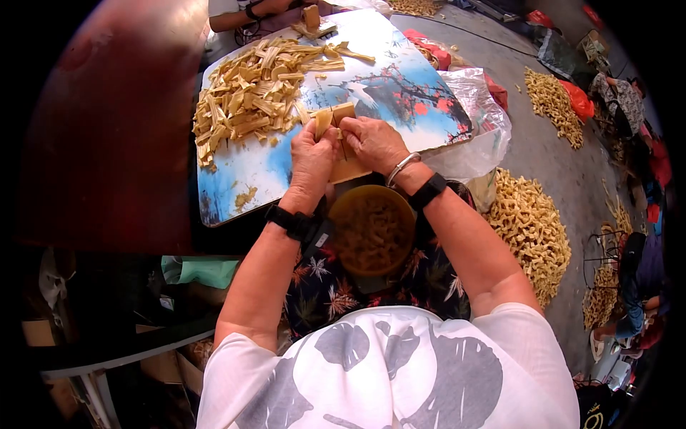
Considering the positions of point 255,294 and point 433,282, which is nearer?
point 255,294

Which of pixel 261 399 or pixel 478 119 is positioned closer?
pixel 261 399

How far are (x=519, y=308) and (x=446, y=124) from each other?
1.143 ft

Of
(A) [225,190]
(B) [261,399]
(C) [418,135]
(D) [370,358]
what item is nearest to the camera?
(B) [261,399]

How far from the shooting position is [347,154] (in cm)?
35.6

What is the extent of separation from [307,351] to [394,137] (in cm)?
31.7

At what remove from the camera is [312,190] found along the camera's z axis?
29.1 cm

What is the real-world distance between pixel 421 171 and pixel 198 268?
648mm

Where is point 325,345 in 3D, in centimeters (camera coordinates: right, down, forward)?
(-2.2, 14.0, 25.2)

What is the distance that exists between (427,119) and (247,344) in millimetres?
474

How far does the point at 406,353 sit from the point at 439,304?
0.696 feet

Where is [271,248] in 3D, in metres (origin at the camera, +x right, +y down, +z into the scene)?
(-0.091, 0.019, 0.274)

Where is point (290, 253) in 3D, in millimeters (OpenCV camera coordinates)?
(-71, 28, 295)

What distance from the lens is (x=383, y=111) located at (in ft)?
1.217

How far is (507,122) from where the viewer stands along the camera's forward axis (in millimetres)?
457

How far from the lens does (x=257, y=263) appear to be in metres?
0.265

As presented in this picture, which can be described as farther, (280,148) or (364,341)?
(280,148)

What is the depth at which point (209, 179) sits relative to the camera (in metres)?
0.404

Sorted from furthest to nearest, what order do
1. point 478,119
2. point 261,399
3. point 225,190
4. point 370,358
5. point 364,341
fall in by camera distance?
point 478,119 → point 225,190 → point 364,341 → point 370,358 → point 261,399

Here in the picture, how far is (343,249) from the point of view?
66.0cm

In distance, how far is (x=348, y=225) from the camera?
2.202 ft

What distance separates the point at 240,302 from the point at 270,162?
10.26 inches

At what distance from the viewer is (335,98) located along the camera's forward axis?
1.271 ft
